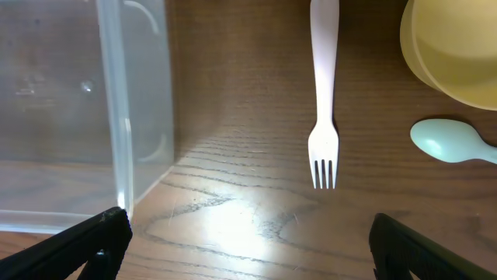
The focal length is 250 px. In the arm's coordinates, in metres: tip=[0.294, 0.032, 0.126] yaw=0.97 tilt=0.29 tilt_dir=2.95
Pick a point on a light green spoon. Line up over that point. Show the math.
Light green spoon: pixel (450, 144)
Going straight down, the gripper lands at: (264, 152)
Error right in the image ≈ 0.149 m
Error up in the image ≈ 0.013 m
Image right, in the arm's axes = (cos(yaw), sin(yaw)) = (cos(0.97), sin(0.97)) = (0.565, 0.825)
Image up, in the arm's axes = (-sin(yaw), cos(yaw)) = (-0.825, 0.565)
Move = error right · image right + error up · image up = 0.149 · (0.565, 0.825) + 0.013 · (-0.825, 0.565) = (0.073, 0.130) m
Target = tip + move = (0.294, 0.032) + (0.073, 0.130) = (0.367, 0.162) m
Distance to move = √(0.073² + 0.130²) = 0.149 m
Lined up before moving (within 0.02 m)? 0.149 ≥ 0.02, so no
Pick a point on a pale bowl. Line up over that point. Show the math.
Pale bowl: pixel (450, 47)
Going straight down, the gripper lands at: (264, 152)
Error right in the image ≈ 0.140 m
Error up in the image ≈ 0.089 m
Image right, in the arm's axes = (cos(yaw), sin(yaw)) = (cos(0.97), sin(0.97)) = (0.565, 0.825)
Image up, in the arm's axes = (-sin(yaw), cos(yaw)) = (-0.825, 0.565)
Move = error right · image right + error up · image up = 0.140 · (0.565, 0.825) + 0.089 · (-0.825, 0.565) = (0.006, 0.166) m
Target = tip + move = (0.294, 0.032) + (0.006, 0.166) = (0.300, 0.198) m
Distance to move = √(0.006² + 0.166²) = 0.166 m
Lined up before moving (within 0.02 m)? 0.166 ≥ 0.02, so no
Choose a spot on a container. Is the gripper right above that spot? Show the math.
Container: pixel (116, 92)
Going straight down, the gripper lands at: (264, 152)
Error right in the image ≈ -0.142 m
Error up in the image ≈ 0.053 m
Image right, in the arm's axes = (cos(yaw), sin(yaw)) = (cos(0.97), sin(0.97)) = (0.565, 0.825)
Image up, in the arm's axes = (-sin(yaw), cos(yaw)) = (-0.825, 0.565)
Move = error right · image right + error up · image up = -0.142 · (0.565, 0.825) + 0.053 · (-0.825, 0.565) = (-0.124, -0.087) m
Target = tip + move = (0.294, 0.032) + (-0.124, -0.087) = (0.170, -0.055) m
Distance to move = √((-0.124)² + (-0.087)²) = 0.151 m
Lined up (within 0.02 m)? 0.151 ≥ 0.02, so no
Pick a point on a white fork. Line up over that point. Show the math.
White fork: pixel (324, 109)
Going straight down, the gripper lands at: (264, 152)
Error right in the image ≈ 0.049 m
Error up in the image ≈ 0.040 m
Image right, in the arm's axes = (cos(yaw), sin(yaw)) = (cos(0.97), sin(0.97)) = (0.565, 0.825)
Image up, in the arm's axes = (-sin(yaw), cos(yaw)) = (-0.825, 0.565)
Move = error right · image right + error up · image up = 0.049 · (0.565, 0.825) + 0.040 · (-0.825, 0.565) = (-0.005, 0.063) m
Target = tip + move = (0.294, 0.032) + (-0.005, 0.063) = (0.289, 0.095) m
Distance to move = √((-0.005)² + 0.063²) = 0.063 m
Lined up before moving (within 0.02 m)? 0.063 ≥ 0.02, so no
